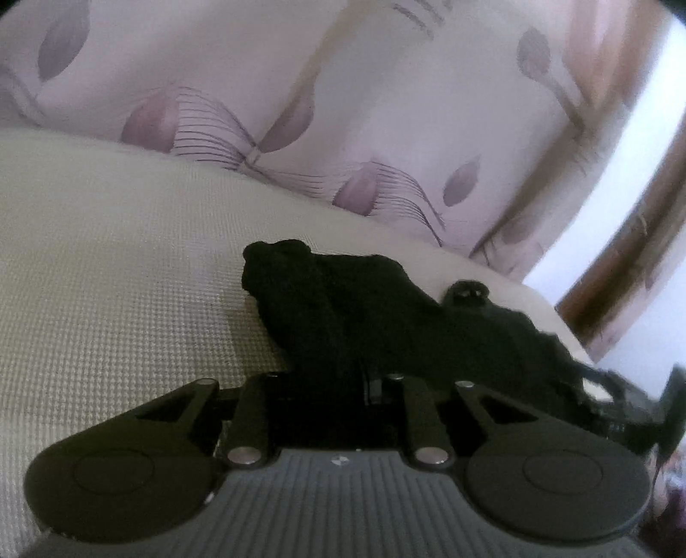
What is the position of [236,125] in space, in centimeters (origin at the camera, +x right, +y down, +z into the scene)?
(-10.2, -15.2, 26.9)

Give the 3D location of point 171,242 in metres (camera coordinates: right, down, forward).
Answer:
(-0.109, -0.026, 0.181)

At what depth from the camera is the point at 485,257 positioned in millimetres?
544

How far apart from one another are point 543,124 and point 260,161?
418 mm

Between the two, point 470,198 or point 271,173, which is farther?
point 470,198

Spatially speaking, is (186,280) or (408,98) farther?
(408,98)

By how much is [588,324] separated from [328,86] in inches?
60.80

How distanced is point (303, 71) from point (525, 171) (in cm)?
38.9

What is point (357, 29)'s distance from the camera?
0.214 meters

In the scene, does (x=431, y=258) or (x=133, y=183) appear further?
(x=431, y=258)

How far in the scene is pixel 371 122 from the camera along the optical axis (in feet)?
1.007

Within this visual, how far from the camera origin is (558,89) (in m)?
0.333

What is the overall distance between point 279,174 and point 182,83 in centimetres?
14.0

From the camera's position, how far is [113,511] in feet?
0.114

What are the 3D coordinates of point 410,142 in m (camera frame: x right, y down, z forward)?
(0.079, -0.166, 0.347)

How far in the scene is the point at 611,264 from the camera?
36.53 inches

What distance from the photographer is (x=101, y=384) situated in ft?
0.320

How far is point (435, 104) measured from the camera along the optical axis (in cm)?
31.6

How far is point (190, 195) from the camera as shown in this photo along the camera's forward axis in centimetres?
23.0

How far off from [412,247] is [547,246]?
0.424 m

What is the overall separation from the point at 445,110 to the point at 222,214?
0.278m

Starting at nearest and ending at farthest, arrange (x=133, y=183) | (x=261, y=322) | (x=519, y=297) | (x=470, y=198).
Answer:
1. (x=261, y=322)
2. (x=133, y=183)
3. (x=470, y=198)
4. (x=519, y=297)

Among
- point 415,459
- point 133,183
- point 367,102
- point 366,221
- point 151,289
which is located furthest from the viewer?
point 366,221
